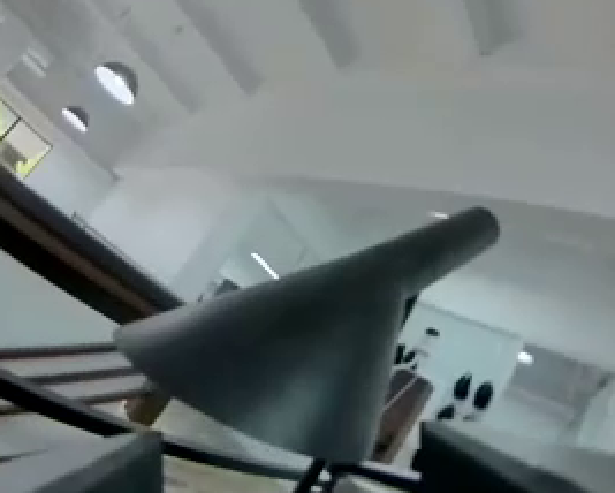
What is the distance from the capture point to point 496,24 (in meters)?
2.330

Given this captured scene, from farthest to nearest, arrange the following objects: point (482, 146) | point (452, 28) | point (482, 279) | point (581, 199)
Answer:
point (482, 279)
point (452, 28)
point (482, 146)
point (581, 199)

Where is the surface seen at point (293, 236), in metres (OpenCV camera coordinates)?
(-0.171, -0.133, 4.379)

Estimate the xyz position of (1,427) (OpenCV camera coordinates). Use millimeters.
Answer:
(-1624, 963, 1324)

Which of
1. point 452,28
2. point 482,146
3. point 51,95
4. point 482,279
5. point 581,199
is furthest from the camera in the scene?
point 51,95

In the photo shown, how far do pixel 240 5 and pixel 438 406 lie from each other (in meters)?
4.541

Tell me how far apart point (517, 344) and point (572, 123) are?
213.9 cm

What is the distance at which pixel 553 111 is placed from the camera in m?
1.793

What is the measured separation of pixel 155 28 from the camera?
3.918 metres

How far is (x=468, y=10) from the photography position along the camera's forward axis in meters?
2.222

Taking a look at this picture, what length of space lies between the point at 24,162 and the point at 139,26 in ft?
10.352

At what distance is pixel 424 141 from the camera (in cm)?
219.5

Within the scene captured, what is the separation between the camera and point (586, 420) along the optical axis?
8.436 feet

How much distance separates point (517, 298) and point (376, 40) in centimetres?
286.2

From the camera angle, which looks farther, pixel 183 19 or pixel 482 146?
pixel 183 19

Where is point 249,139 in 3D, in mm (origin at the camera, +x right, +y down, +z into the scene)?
(-603, -1148, 3590)

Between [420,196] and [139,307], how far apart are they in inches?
72.82

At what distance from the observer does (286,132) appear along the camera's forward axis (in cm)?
325.2

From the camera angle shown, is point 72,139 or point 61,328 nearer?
point 61,328

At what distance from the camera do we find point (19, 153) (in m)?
4.789

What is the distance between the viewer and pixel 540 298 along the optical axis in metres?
3.078

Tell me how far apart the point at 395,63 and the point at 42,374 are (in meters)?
3.685

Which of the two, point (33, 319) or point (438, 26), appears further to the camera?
point (438, 26)
